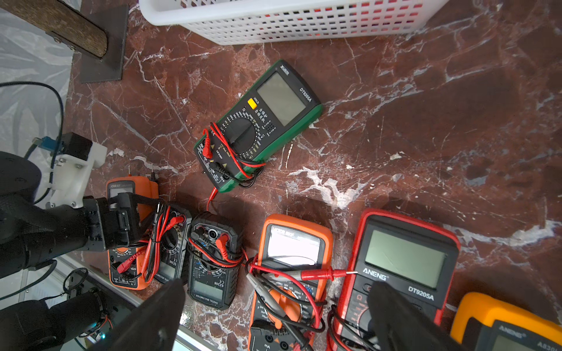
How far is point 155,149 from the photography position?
36.1 centimetres

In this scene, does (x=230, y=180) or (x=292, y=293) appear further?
(x=230, y=180)

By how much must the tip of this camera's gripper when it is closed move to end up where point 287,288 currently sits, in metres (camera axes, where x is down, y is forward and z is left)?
(0.068, 0.130, -0.015)

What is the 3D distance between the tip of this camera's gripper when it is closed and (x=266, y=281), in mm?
137

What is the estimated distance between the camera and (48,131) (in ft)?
1.644

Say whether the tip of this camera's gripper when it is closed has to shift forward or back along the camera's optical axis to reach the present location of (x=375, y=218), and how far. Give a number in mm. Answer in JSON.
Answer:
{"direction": "forward", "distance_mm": 111}

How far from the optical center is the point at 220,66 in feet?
1.040

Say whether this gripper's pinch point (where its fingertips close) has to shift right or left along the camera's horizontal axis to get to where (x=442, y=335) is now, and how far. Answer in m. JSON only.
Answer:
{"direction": "right", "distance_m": 0.053}

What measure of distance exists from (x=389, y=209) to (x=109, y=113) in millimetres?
533

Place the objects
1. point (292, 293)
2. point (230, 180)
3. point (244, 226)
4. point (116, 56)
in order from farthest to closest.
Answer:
point (116, 56)
point (244, 226)
point (230, 180)
point (292, 293)

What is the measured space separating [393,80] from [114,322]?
0.584 meters

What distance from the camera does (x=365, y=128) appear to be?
0.240 meters

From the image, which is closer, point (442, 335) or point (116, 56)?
point (442, 335)

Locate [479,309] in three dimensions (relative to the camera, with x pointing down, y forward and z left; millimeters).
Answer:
(108, 172, -180)

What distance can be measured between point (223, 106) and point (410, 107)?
0.832 feet

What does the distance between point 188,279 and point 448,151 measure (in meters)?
0.350

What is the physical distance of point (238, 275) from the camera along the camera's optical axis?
0.293 metres

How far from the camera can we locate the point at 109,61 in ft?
1.351

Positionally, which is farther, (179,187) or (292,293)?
(179,187)

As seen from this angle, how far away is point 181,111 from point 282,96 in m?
0.194

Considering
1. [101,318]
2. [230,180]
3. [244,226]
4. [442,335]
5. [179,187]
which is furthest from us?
[101,318]

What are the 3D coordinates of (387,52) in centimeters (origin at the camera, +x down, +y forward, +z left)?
(-13.8, 23.4, -13.4)

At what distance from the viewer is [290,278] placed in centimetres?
19.7

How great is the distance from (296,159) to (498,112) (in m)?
0.210

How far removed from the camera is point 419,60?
8.74 inches

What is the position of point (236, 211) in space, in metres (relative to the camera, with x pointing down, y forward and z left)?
(0.049, 0.298, 0.056)

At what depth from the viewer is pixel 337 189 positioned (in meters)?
0.249
